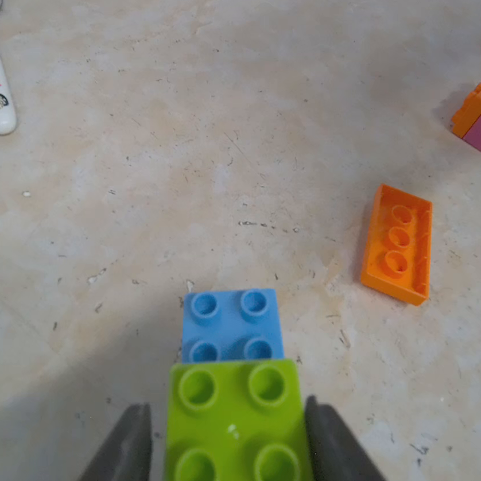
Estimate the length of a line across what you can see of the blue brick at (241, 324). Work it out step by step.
Real size: about 2.8 cm
Edges: (183, 327), (280, 323)
Apparent size = sqrt((280 - 183)^2 + (327 - 323)^2) = 97 px
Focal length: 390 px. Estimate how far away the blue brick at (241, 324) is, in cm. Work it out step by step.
Distance from the camera = focal length * real size / apparent size = 390 * 2.8 / 97 = 11.3 cm
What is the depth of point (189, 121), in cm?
25.4
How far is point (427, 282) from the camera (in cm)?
19.1
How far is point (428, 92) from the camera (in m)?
0.313
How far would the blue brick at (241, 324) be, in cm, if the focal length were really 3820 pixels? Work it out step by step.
Distance from the camera = focal length * real size / apparent size = 3820 * 2.8 / 97 = 110.3 cm
